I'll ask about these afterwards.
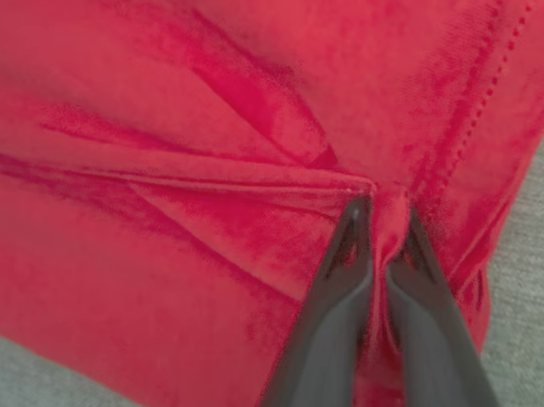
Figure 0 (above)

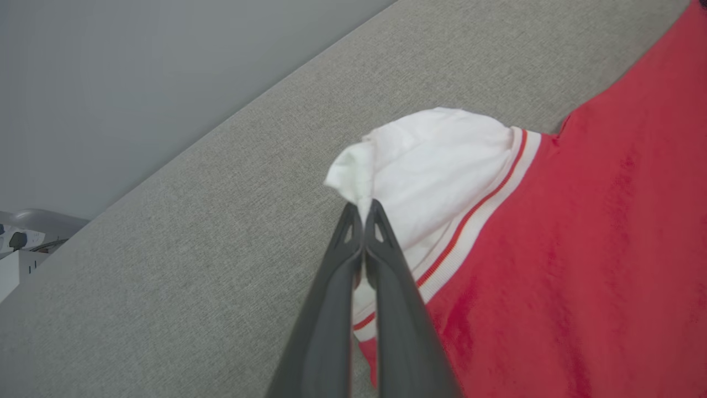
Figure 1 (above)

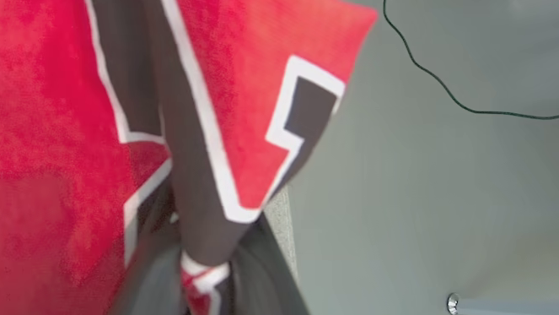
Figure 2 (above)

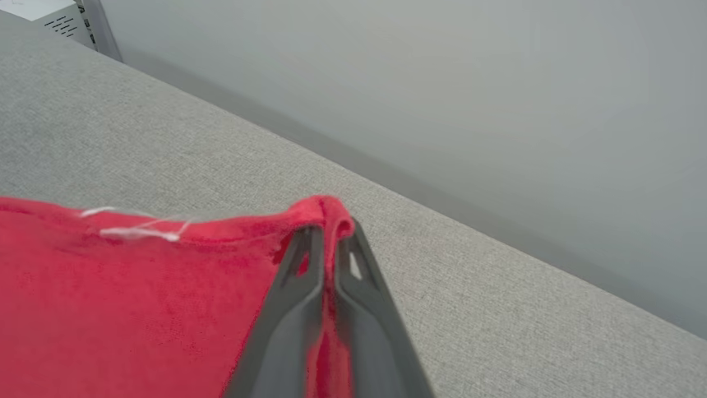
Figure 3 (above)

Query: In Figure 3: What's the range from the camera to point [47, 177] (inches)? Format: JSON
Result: {"answer_in": 11.0}
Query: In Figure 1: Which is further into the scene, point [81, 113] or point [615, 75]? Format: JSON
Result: {"answer": "point [81, 113]"}
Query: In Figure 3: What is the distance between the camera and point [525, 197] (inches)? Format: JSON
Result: {"answer_in": 19.6}
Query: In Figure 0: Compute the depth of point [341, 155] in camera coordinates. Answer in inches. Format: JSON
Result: {"answer_in": 3.9}
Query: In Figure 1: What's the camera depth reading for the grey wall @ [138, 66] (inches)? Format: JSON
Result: {"answer_in": 13.0}
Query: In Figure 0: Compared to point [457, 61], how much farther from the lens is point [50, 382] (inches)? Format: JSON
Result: {"answer_in": 1.9}
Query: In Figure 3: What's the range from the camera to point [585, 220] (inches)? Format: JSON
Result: {"answer_in": 18.9}
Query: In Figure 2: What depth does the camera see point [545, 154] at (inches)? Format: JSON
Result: {"answer_in": 48.0}
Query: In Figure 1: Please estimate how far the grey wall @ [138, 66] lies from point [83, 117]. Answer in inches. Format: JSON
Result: {"answer_in": 4.0}
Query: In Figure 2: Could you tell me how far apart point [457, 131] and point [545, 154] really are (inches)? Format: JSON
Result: {"answer_in": 11.9}
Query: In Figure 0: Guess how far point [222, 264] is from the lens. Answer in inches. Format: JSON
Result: {"answer_in": 4.4}
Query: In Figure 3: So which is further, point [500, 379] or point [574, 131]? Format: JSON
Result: {"answer": "point [574, 131]"}
